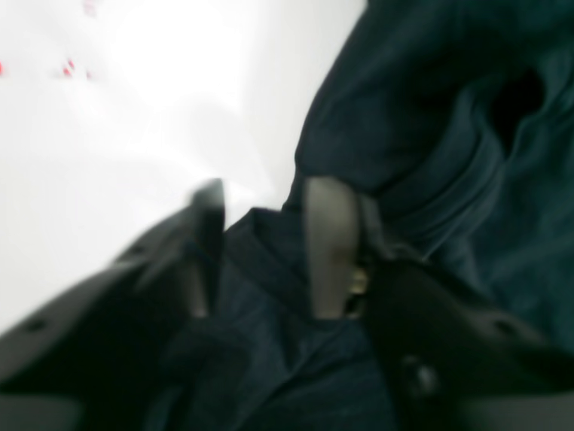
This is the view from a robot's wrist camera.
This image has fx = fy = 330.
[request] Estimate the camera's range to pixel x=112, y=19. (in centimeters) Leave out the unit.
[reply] 16.0
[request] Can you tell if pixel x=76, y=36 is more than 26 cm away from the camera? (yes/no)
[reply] No.
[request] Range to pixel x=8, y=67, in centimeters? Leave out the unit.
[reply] 16.4
